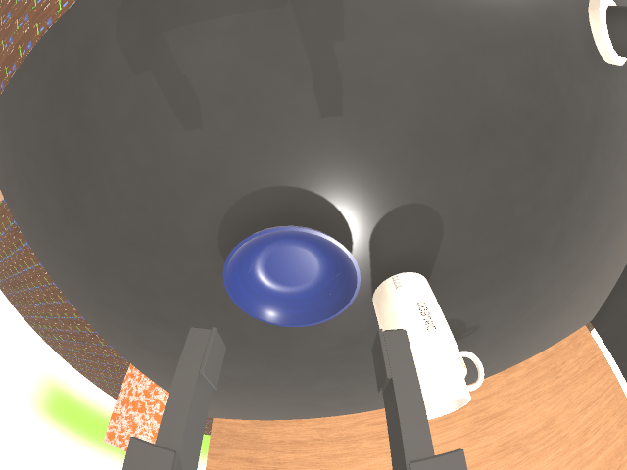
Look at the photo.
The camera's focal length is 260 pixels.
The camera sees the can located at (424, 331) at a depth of 7.5 inches.
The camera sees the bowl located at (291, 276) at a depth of 9.8 inches.
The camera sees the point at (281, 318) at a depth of 10.1 inches.
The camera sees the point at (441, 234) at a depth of 9.1 inches.
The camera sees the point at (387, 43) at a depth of 5.5 inches.
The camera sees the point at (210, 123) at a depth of 6.7 inches.
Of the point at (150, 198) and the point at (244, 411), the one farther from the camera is the point at (244, 411).
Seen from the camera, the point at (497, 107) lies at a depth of 6.3 inches.
